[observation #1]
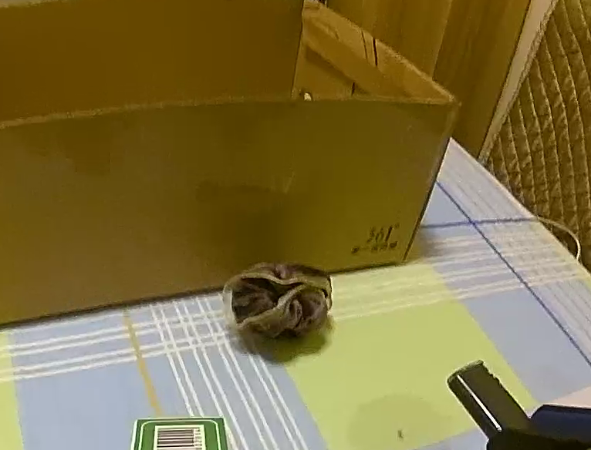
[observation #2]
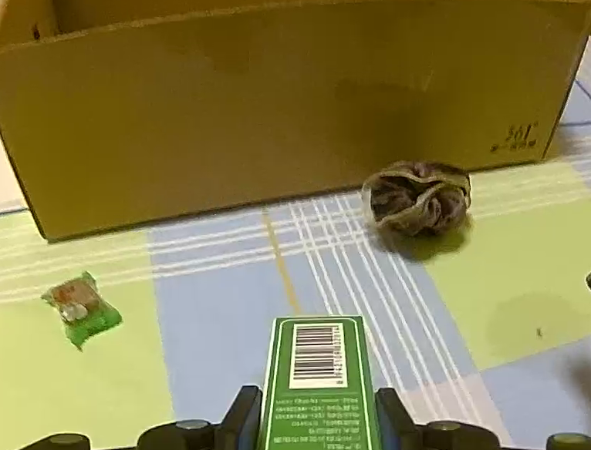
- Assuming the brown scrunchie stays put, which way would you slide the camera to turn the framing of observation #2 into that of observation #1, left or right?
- right
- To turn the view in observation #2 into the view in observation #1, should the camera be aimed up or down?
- up
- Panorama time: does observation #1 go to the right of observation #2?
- yes
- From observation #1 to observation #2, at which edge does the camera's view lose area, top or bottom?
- top
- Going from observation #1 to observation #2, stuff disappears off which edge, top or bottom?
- top
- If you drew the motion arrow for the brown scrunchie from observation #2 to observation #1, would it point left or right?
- left
